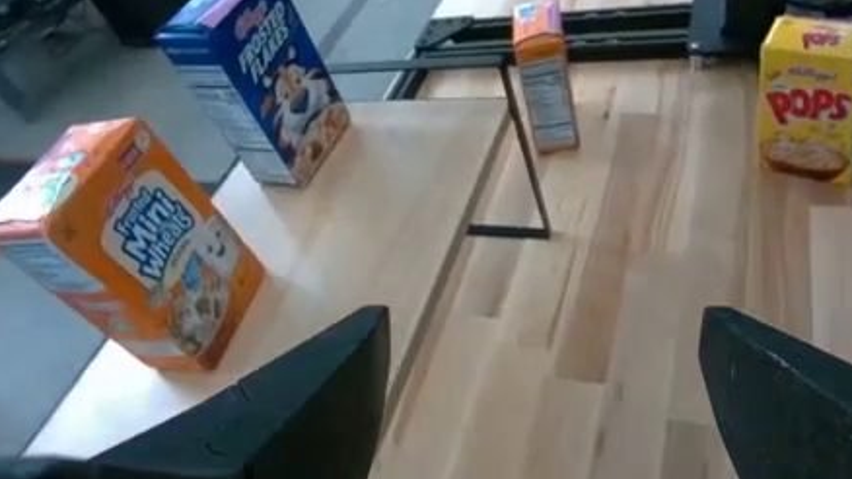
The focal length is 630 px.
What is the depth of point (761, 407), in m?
0.086
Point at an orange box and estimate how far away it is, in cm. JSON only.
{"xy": [109, 224], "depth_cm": 28.3}
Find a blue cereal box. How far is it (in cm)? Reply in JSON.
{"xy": [234, 39], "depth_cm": 35.8}
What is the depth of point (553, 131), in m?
0.592
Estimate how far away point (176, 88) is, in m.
2.793
